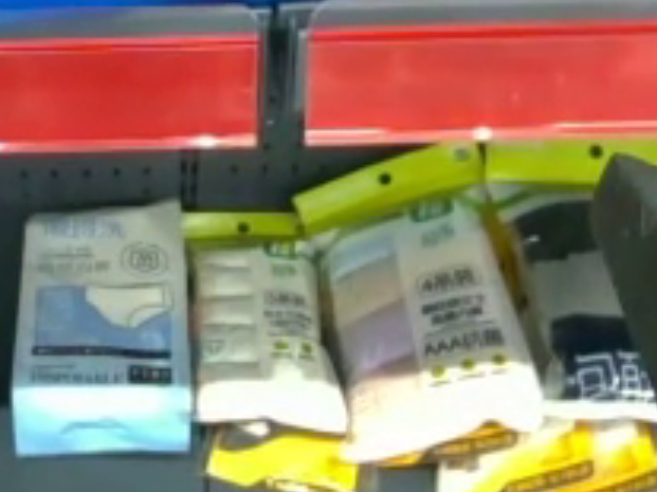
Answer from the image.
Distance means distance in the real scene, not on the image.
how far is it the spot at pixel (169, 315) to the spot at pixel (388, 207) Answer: 7.1 inches.
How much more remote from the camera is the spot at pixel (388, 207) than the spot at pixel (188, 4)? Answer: 17.3 inches.
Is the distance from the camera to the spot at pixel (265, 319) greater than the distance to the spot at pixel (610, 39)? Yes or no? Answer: Yes.
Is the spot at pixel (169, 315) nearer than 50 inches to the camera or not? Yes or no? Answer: Yes.
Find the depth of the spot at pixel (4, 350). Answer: 27.6 inches.
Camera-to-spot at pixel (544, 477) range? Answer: 26.0 inches.
